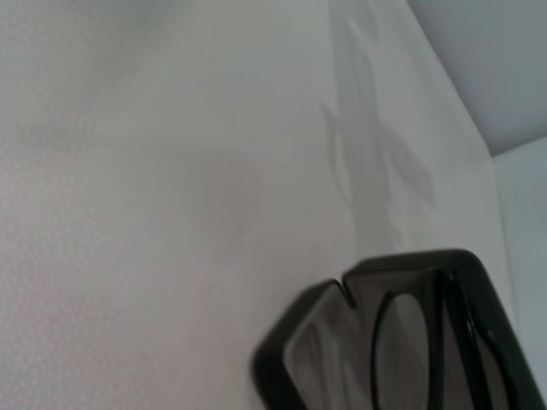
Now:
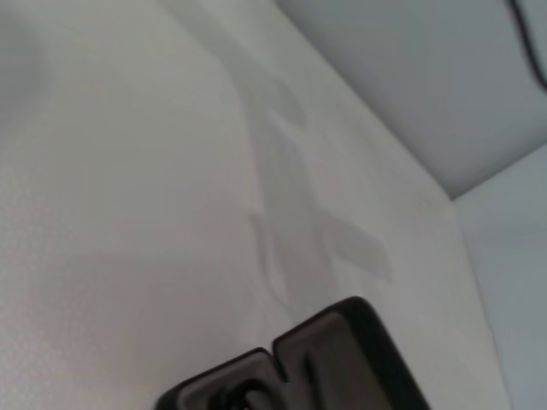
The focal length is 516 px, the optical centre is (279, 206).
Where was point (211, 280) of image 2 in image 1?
[316, 197]
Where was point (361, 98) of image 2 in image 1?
[432, 36]
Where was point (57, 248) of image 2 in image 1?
[207, 143]
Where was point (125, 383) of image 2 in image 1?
[259, 277]
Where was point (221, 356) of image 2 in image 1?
[324, 268]
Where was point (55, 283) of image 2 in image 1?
[207, 176]
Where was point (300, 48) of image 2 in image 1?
out of view
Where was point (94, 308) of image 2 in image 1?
[236, 205]
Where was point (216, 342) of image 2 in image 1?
[320, 254]
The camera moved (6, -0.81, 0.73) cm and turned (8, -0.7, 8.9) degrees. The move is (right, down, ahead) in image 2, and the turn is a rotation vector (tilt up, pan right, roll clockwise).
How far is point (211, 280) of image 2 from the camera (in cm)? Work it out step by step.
In image 1: (316, 197)
Lens distortion: small
With the camera's turn undone = (316, 197) rotated by (-8, 0.7, -8.9) degrees = (326, 263)
Disparity in x = 326 - 211 = 115 px
Pixels from centre = 326 - 279 = 47 px
Depth = (focal length * move right - pixels from centre * move ahead) / disparity = (516 * 6 - 47 * 0.73) / 115 = (3096 - 34.31) / 115 = 3061.69 / 115 = 26.6 cm
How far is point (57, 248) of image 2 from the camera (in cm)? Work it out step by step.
In image 1: (207, 143)
Lens distortion: small
With the camera's turn undone = (207, 143) rotated by (-8, 0.7, -8.9) degrees = (211, 226)
Disparity in x = 211 - 57 = 154 px
Pixels from centre = 211 - 279 = -68 px
Depth = (focal length * move right - pixels from centre * move ahead) / disparity = (516 * 6 - (-68) * 0.73) / 154 = (3096 - (-49.64)) / 154 = 3145.64 / 154 = 20.4 cm
